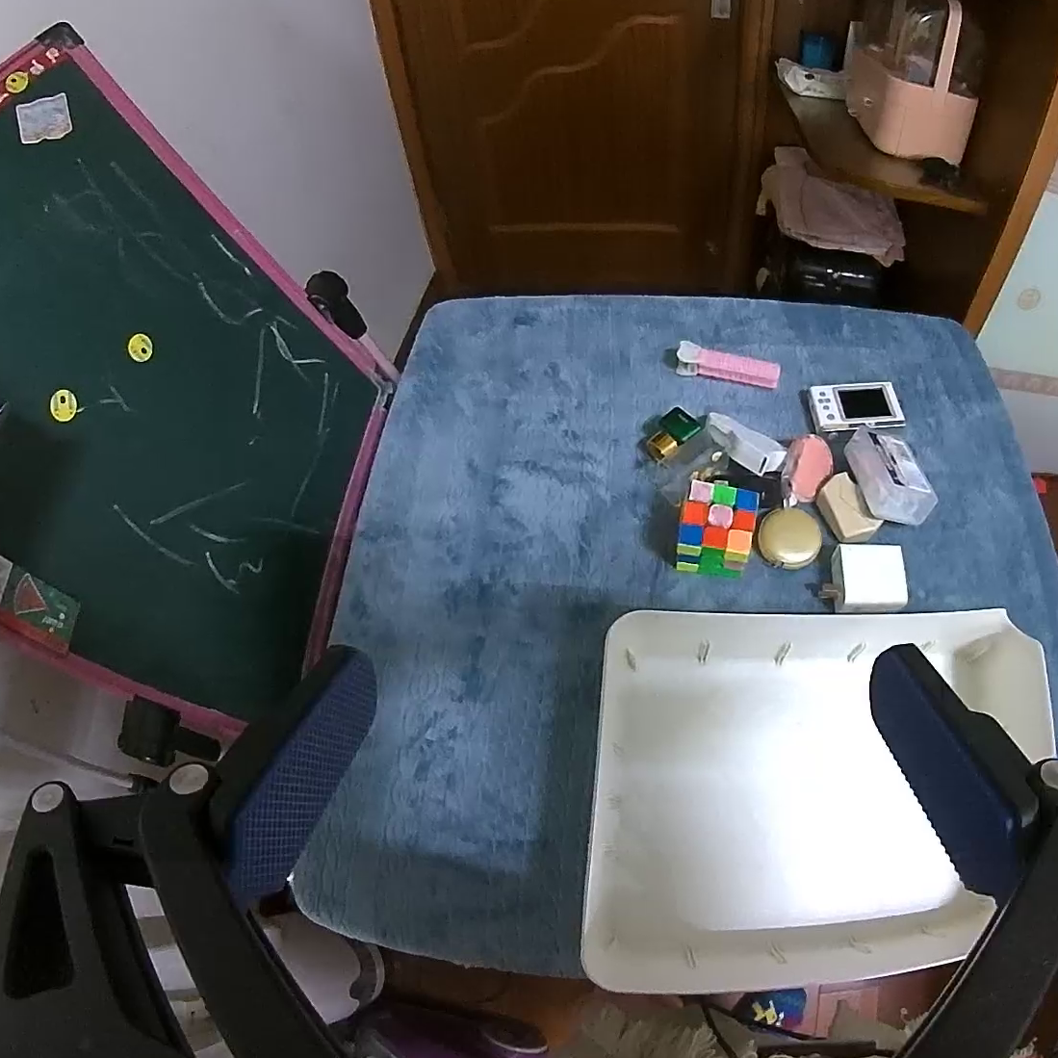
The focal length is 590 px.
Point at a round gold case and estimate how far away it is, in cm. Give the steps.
Position in the image: (791, 538)
Edge pixels: (790, 506), (790, 570)
Apparent size = 570 - 506 = 64 px
Physical size ≈ 5.3 cm
Depth = focal length * physical size / apparent size = 590 * 5.3 / 64 = 48.9 cm
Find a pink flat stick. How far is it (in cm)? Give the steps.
Position in the image: (732, 365)
Edge pixels: (675, 356), (779, 374)
Apparent size = sqrt((779 - 675)^2 + (374 - 356)^2) = 106 px
Physical size ≈ 10.3 cm
Depth = focal length * physical size / apparent size = 590 * 10.3 / 106 = 57.3 cm
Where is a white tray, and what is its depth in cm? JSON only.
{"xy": [809, 945], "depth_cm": 29.5}
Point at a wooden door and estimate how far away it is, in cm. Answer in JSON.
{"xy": [558, 60], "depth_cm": 109.8}
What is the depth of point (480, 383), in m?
0.58
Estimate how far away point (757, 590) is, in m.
0.46
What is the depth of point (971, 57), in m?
0.62
